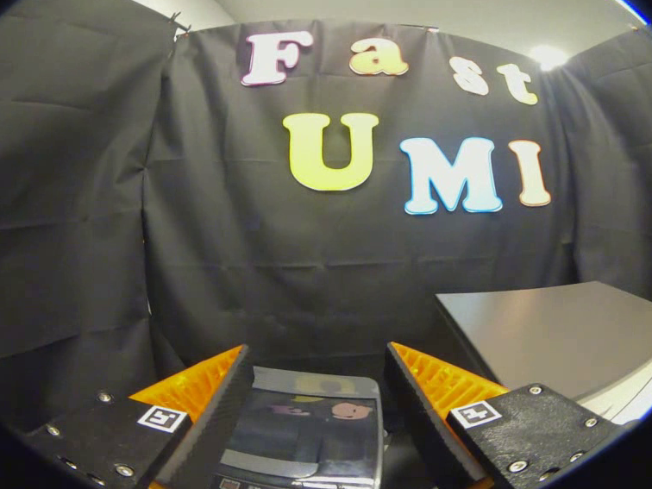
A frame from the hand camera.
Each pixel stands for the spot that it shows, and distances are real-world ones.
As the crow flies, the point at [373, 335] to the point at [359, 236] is 15.7 in.
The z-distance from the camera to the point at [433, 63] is 33.9 in.
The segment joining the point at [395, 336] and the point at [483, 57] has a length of 56.6 in.
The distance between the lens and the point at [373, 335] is 37.0 in.
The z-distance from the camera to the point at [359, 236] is 36.6 in.
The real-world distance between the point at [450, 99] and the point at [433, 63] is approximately 8.4 in.
